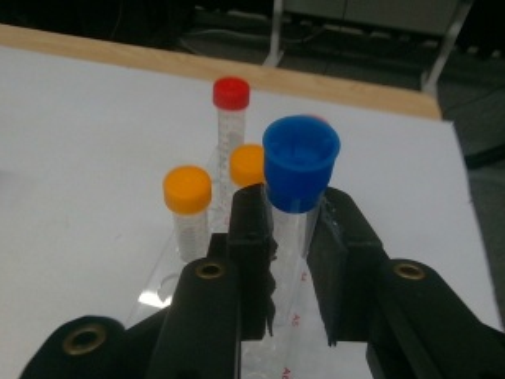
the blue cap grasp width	1.2 cm
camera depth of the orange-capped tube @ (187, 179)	15.3 cm
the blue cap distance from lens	6.4 cm
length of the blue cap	1.9 cm
